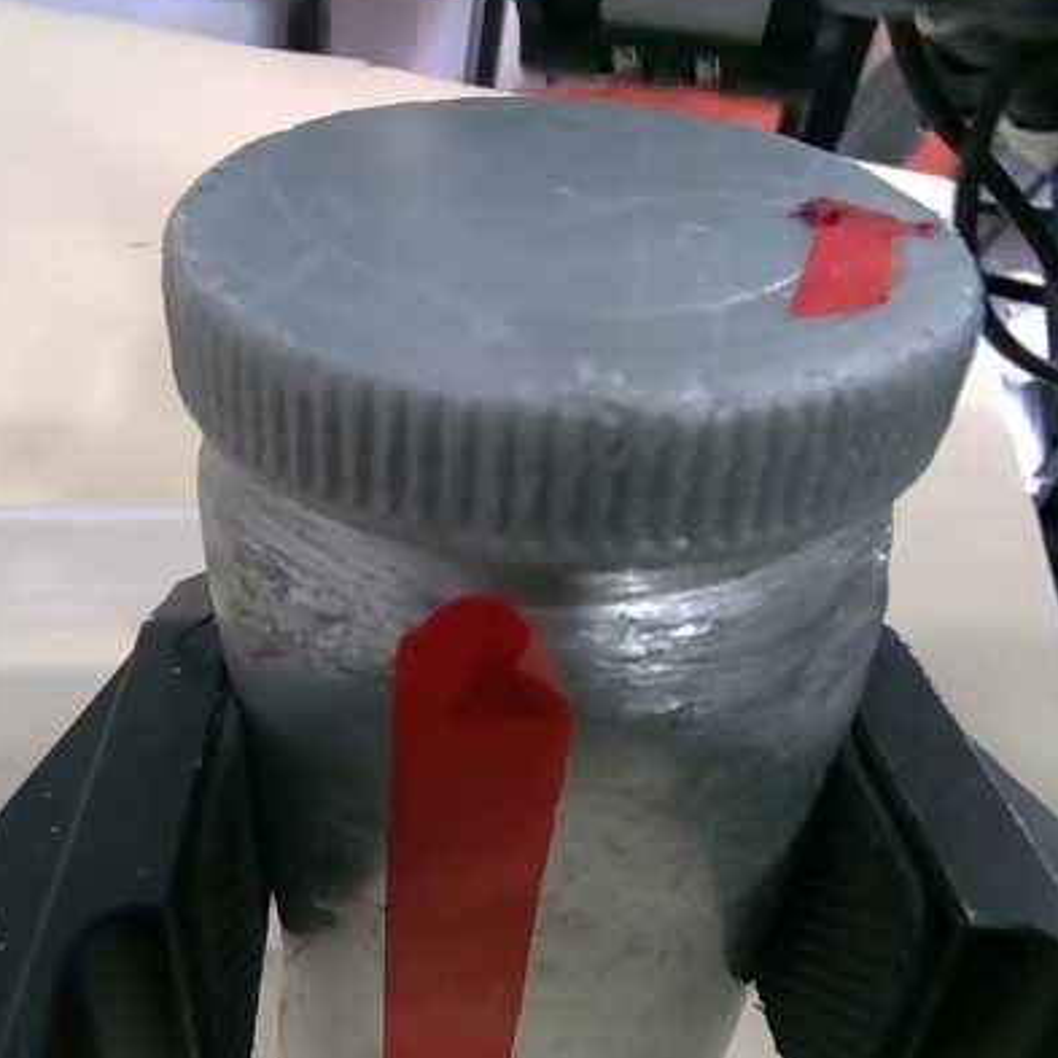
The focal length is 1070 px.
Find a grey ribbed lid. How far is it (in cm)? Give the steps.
Position in the image: (499, 329)
Edge pixels: (167, 310), (968, 354)
Size in the image = sqrt((968 - 167)^2 + (354 - 310)^2) = 802 px
Real size ≈ 4.4 cm
Depth = focal length * real size / size in the image = 1070 * 4.4 / 802 = 5.9 cm
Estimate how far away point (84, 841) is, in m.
0.062
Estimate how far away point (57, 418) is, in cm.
37.3
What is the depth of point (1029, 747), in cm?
29.1
